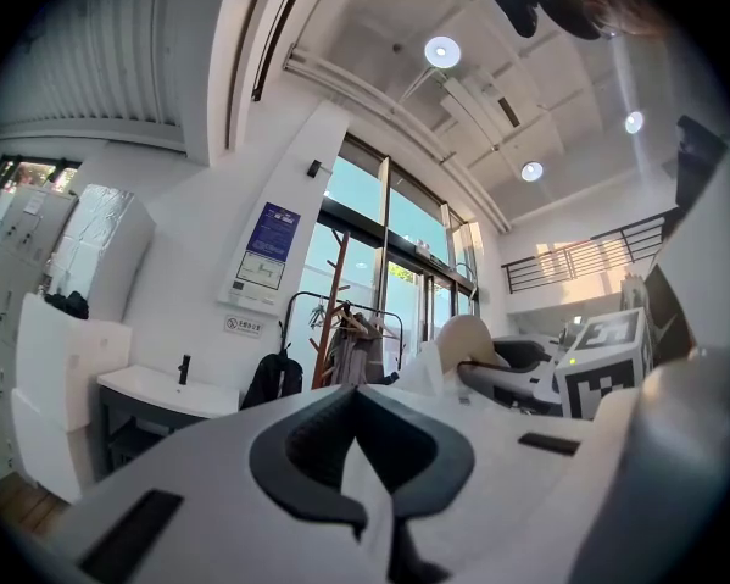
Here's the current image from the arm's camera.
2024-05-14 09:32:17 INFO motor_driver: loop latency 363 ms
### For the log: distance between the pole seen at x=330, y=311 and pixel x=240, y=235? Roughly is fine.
Just about 96 cm.

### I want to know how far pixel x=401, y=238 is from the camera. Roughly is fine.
Approximately 254 cm.

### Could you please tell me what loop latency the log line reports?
363 ms

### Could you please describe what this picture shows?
This fisheye view looks past a grey gripper with dark jaws into a bright white room with tall windows, a sink, a coat rack with clothes and hangers, a black bag, stacked white boxes, a box with black-and-white markers and a railing higher up.

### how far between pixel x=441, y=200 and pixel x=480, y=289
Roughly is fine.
I'd say 229 cm.

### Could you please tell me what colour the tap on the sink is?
The tap is black.

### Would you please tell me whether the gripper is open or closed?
The gripper looks partly open, with a gap between its dark jaws that narrows to where they meet at the far end.

